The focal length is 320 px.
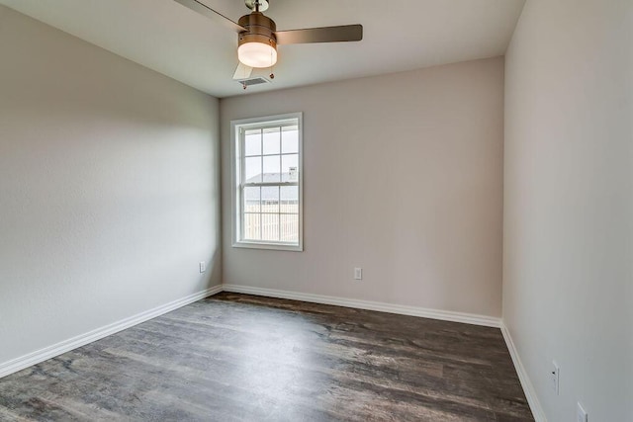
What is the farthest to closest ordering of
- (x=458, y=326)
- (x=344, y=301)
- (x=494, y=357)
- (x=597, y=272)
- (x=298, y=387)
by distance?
(x=344, y=301) → (x=458, y=326) → (x=494, y=357) → (x=298, y=387) → (x=597, y=272)

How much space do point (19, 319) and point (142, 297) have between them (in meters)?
0.96

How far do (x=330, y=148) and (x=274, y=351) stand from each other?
210 cm

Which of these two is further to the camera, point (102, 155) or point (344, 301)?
point (344, 301)

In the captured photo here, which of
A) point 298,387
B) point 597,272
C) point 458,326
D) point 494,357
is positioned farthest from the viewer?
point 458,326

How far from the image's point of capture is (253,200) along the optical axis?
4.02 meters

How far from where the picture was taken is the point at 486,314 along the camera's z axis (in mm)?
2938

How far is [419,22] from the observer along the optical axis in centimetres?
230

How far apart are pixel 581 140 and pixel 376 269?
2.34 metres

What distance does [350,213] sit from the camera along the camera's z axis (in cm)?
341

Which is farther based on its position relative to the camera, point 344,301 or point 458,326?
point 344,301

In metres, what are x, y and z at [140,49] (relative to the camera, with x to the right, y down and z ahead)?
(-1.51, -1.39, 2.73)

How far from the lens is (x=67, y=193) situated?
248 cm

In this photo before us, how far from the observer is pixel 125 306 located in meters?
2.93

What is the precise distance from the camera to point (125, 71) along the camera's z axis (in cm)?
289

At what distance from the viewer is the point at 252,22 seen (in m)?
1.81

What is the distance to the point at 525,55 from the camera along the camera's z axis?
2039 millimetres

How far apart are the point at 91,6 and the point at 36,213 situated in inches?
58.9

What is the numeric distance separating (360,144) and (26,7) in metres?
2.78

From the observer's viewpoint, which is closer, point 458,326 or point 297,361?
point 297,361

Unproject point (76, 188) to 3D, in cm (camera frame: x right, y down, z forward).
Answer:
(-192, -18, 254)

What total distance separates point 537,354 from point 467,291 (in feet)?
4.23

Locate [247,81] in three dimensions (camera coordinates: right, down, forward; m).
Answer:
(-0.70, -1.32, 3.23)
